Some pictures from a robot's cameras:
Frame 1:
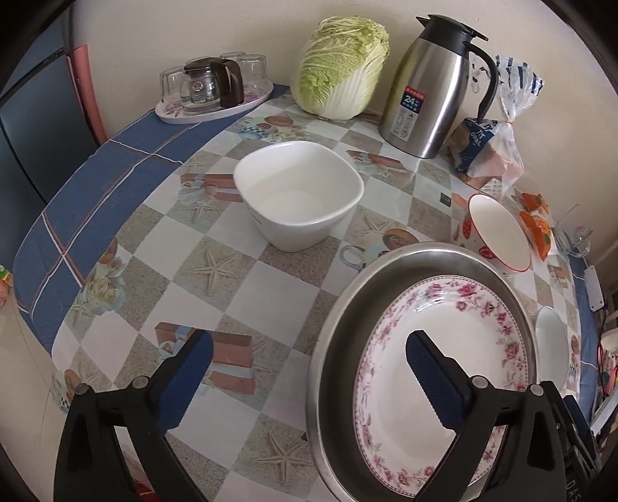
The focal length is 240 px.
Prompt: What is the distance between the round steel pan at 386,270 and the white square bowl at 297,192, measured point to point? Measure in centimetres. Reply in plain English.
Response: Just about 16cm.

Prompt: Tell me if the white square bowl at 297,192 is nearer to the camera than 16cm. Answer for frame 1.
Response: No

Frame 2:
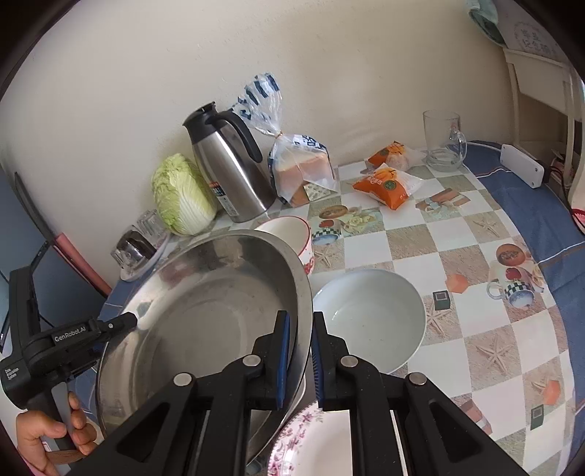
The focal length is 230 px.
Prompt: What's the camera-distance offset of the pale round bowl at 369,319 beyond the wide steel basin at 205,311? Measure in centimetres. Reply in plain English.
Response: 5cm, approximately.

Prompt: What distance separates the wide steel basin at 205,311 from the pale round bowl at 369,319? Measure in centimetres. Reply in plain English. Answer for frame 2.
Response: Somewhere around 17cm.

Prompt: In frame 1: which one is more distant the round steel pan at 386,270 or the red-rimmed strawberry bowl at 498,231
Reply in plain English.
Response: The red-rimmed strawberry bowl lies farther out.

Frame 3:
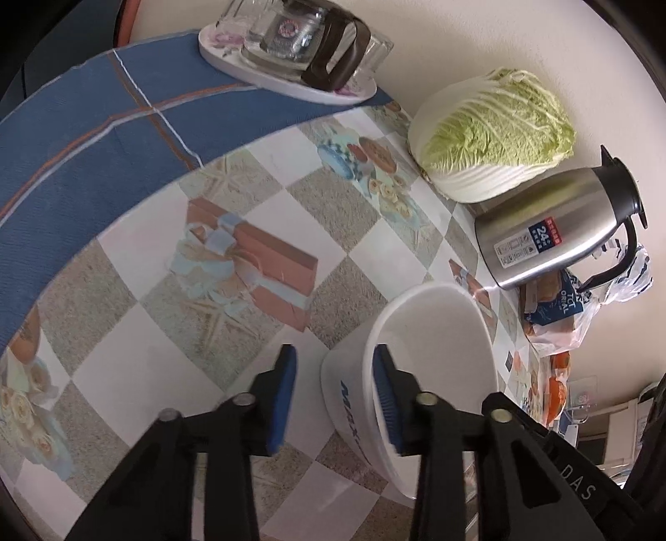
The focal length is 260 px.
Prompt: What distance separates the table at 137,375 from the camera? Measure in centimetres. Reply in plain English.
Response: Looks like 9cm.

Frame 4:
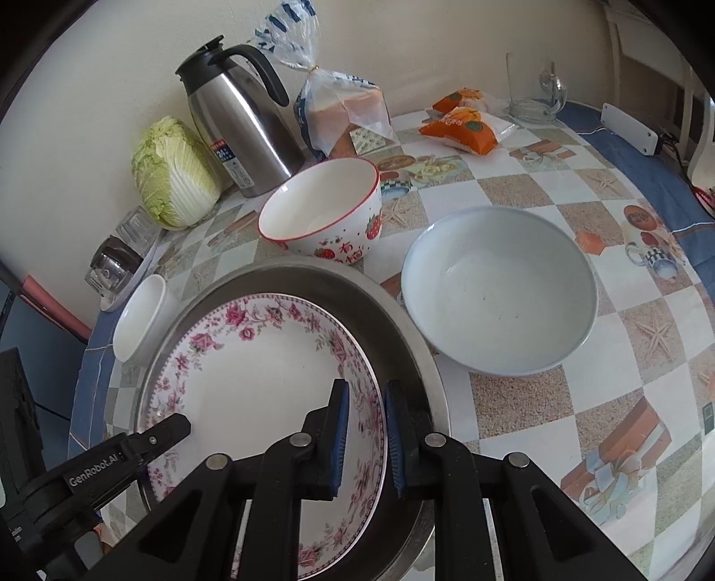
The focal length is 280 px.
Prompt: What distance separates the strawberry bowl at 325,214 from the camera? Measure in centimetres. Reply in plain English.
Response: 28cm.

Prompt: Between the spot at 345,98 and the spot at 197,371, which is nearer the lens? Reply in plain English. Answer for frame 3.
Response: Pretty sure it's the spot at 197,371.

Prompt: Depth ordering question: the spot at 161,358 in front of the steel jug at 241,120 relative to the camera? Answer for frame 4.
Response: Yes

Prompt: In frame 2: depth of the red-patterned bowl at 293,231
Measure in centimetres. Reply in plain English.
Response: Somewhere near 34cm.

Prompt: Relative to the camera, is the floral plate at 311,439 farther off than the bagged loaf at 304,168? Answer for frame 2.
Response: No

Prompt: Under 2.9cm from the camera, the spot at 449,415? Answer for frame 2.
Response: No

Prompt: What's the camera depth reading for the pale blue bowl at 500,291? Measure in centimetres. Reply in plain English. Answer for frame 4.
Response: That's 17cm.

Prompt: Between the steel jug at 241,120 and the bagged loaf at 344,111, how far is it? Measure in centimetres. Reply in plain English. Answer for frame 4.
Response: roughly 15cm

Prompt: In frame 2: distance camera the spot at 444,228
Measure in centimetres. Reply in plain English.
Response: Maybe 28cm.

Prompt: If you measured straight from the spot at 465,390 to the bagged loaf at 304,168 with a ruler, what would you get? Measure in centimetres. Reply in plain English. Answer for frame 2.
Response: I get 41cm.

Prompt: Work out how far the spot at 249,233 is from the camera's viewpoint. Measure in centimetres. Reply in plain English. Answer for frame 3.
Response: 15cm.

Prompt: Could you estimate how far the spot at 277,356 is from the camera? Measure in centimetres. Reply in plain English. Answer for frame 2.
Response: Close to 8cm.

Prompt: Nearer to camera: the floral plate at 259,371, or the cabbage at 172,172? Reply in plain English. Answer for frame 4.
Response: Pretty sure it's the floral plate.

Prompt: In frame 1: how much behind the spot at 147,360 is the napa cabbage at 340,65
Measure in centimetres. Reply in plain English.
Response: The napa cabbage at 340,65 sits 10cm further back.

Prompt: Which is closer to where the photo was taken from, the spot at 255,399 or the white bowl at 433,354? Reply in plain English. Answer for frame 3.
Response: The spot at 255,399 is nearer.

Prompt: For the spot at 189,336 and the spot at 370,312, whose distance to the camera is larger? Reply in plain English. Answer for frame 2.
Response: The spot at 370,312 is further away.

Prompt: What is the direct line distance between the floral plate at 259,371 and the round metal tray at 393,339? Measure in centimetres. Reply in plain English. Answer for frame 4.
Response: It's about 10cm.

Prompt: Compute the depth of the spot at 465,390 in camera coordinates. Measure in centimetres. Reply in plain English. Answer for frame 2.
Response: Approximately 14cm.

